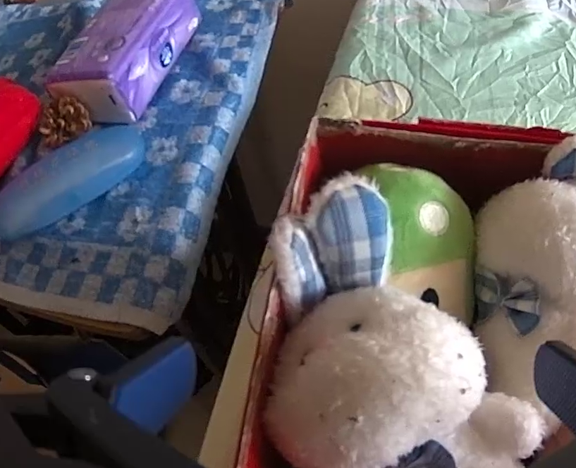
closer to camera: the surface at column 493, row 416 or the green mushroom toy located at column 421, row 220? -> The surface at column 493, row 416.
hey which is further back, the red cardboard box located at column 429, row 132 or the purple tissue pack located at column 129, row 48 -> The purple tissue pack.
I'd like the distance from the camera to the blue checked cloth located at column 185, row 199. Use cm. -> 41.5 centimetres.
How far is the blue checked cloth located at column 185, row 199 to the red cardboard box located at column 429, row 132 in cm? -> 23.4 centimetres.
Please tell me the depth of the surface at column 14, row 27 as seen from the camera. Use cm. -> 64.4 centimetres.
Looking at this photo, what's the depth of the surface at column 264, row 398 in cm? -> 17.9 centimetres.
Measure how much further back the surface at column 445, row 89 is relative to the surface at column 282, row 399. Use cm. -> 25.3 centimetres.
Estimate the camera's range to the surface at column 468, row 182. Use cm. -> 24.2 centimetres.
